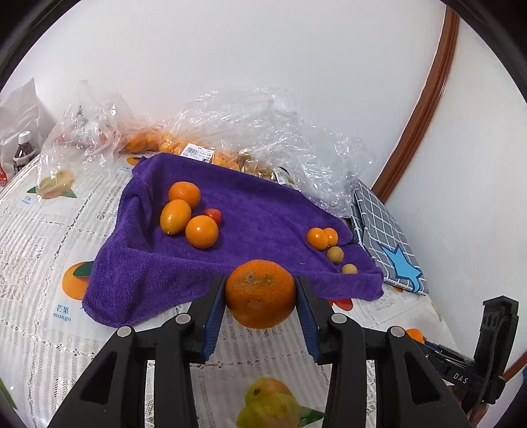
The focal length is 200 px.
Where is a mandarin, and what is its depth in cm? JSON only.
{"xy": [260, 293], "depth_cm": 10.0}
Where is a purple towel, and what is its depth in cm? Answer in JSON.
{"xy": [263, 211], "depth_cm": 33.1}
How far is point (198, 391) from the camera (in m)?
0.101
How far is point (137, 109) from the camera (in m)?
0.341
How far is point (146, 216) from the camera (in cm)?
18.0
